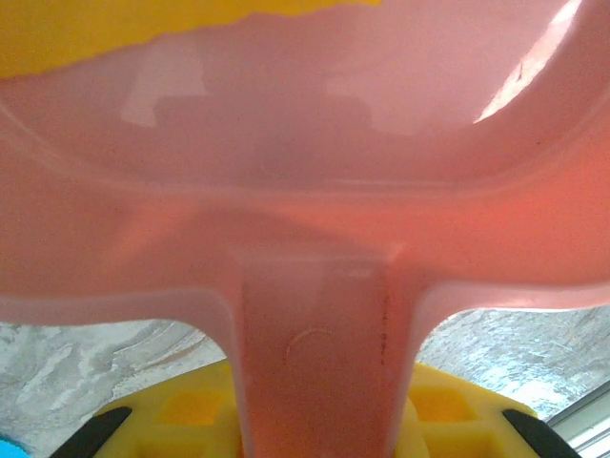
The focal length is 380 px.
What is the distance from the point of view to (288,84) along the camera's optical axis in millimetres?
74

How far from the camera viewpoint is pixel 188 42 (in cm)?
7.0

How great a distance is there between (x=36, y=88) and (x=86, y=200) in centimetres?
2.5

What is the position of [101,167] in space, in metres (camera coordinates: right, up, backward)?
(-0.041, 0.012, -0.074)

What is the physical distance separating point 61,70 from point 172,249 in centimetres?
4.4

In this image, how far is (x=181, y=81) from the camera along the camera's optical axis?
7.2 cm

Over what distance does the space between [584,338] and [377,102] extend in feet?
0.44

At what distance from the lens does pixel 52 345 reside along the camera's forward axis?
0.348ft

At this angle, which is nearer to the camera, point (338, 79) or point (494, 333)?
point (338, 79)

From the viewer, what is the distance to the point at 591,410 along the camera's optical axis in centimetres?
19.0

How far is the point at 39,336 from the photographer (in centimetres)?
10.3

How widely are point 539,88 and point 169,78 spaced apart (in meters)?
0.07

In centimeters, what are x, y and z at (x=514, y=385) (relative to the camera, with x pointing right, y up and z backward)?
(8.7, -6.7, -15.8)

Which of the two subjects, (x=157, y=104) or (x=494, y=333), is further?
(x=494, y=333)

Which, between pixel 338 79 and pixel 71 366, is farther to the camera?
pixel 71 366

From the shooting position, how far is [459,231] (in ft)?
0.21

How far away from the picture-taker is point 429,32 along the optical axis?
0.07 m

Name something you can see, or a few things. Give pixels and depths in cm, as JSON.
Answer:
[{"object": "pink dustpan", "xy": [305, 191], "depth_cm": 7.2}]
